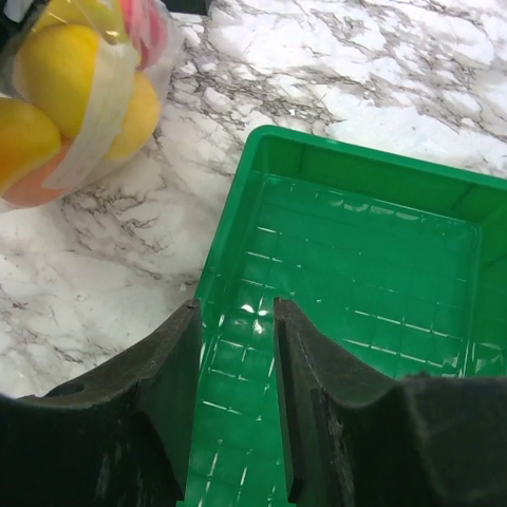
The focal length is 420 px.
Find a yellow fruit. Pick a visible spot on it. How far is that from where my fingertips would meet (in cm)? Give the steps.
Where the fingertips would meet: pixel (239, 310), depth ≈ 14.9 cm
Yellow fruit: pixel (141, 120), depth ≈ 35.1 cm
Forward = object depth − fingertip depth = 35.1 − 14.9 = 20.2 cm
Right of the fingertips ≈ -9.2 cm
Down from the fingertips ≈ -13.5 cm
Distance = √(forward² + right² + down²) = √(20.2² + (-9.2)² + (-13.5)²) = 26.0 cm
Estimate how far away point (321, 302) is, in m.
0.375
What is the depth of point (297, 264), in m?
0.387
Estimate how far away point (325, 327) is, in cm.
36.7
